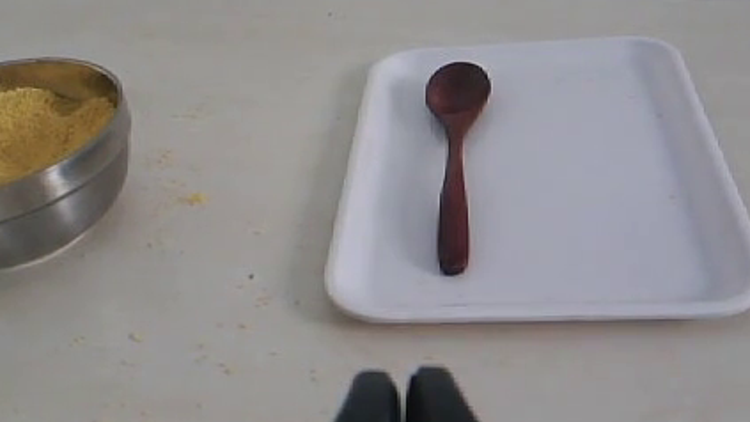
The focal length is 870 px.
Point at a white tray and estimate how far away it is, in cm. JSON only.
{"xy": [610, 213], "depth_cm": 44.0}
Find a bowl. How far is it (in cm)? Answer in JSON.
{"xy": [18, 222], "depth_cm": 40.3}
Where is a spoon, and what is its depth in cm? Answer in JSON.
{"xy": [460, 84], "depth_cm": 52.9}
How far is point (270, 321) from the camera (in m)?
0.397
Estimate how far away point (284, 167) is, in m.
0.502
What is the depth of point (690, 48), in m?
0.575
